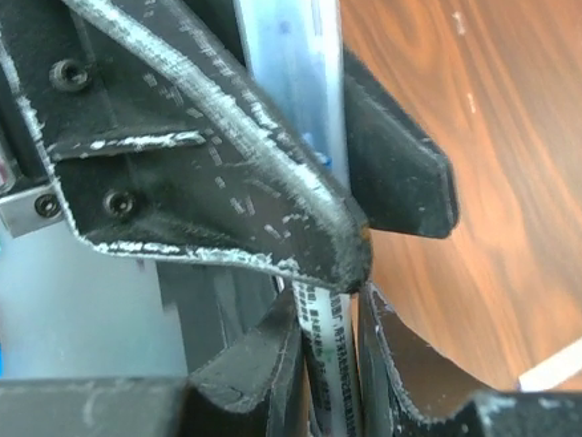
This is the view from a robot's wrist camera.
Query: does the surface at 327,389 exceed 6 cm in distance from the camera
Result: yes
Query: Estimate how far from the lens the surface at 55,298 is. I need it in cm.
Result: The depth is 63.0 cm.
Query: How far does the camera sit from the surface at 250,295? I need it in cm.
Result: It's roughly 50.4 cm from the lens.
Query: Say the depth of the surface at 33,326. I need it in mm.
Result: Close to 633 mm.
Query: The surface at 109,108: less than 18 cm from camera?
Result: yes
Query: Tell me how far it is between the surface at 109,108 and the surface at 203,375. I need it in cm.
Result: Around 6.3 cm, point to point.
